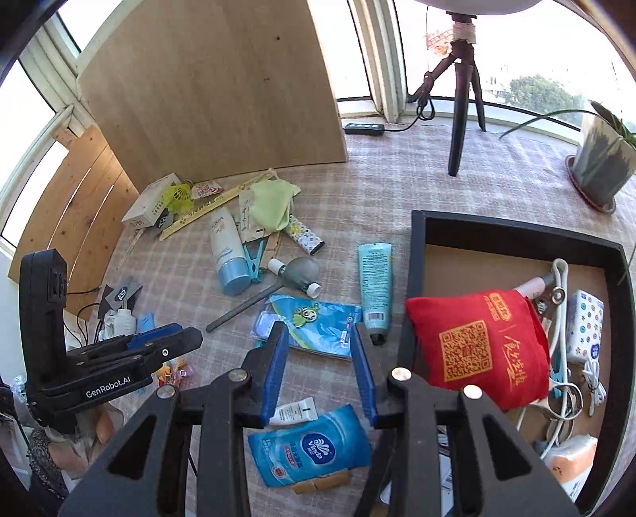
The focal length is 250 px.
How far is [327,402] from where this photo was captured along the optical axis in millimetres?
210

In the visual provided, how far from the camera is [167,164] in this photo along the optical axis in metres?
0.408

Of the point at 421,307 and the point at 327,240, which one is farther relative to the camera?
the point at 327,240

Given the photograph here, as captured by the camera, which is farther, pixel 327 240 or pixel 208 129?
pixel 208 129

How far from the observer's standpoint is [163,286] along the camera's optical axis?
1.113 feet

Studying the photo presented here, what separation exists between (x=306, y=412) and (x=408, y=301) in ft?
0.469

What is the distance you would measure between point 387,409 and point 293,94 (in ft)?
1.122

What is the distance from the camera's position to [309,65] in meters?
0.229

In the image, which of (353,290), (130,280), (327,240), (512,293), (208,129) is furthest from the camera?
(130,280)

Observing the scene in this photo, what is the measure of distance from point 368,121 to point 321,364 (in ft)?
1.271

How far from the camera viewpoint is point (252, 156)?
36.5 cm

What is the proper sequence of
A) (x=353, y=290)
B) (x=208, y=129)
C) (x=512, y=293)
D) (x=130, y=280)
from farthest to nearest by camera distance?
(x=130, y=280) → (x=208, y=129) → (x=353, y=290) → (x=512, y=293)

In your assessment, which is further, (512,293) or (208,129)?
(208,129)

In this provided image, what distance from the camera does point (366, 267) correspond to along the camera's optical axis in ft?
0.833

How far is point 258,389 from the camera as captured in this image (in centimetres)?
7.3

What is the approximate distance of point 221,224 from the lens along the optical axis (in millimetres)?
316

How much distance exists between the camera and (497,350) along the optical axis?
0.125m

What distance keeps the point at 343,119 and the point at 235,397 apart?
45.2 centimetres

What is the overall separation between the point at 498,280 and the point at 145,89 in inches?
23.65

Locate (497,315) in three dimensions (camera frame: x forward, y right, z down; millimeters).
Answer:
(141, 130, 37)

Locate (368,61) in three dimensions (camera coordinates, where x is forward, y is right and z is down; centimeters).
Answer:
(28.0, 7.8, -32.2)

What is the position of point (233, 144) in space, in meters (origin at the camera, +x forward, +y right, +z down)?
(0.350, -0.140, -0.198)

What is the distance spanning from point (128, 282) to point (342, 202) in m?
0.409
